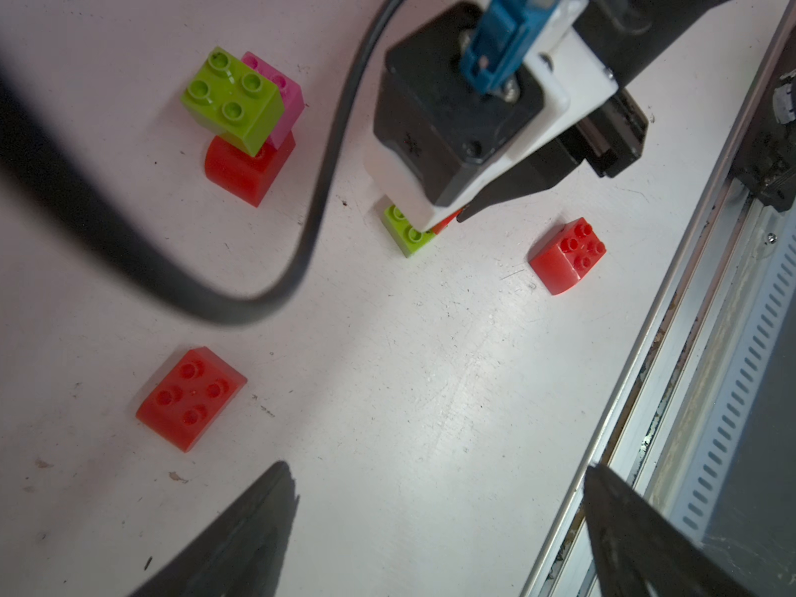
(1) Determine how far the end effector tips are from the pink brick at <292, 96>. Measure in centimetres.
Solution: about 19.5 cm
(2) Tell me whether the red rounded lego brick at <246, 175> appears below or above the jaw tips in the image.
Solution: above
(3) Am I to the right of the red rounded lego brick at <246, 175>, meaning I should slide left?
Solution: yes
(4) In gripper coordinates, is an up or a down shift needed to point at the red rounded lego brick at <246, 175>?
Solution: up
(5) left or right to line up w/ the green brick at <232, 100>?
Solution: left
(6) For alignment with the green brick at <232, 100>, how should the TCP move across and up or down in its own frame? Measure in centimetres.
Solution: left: 9.4 cm; up: 9.3 cm
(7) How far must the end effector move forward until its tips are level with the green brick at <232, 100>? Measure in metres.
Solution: about 0.116 m
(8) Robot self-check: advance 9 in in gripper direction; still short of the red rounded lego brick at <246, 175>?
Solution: no
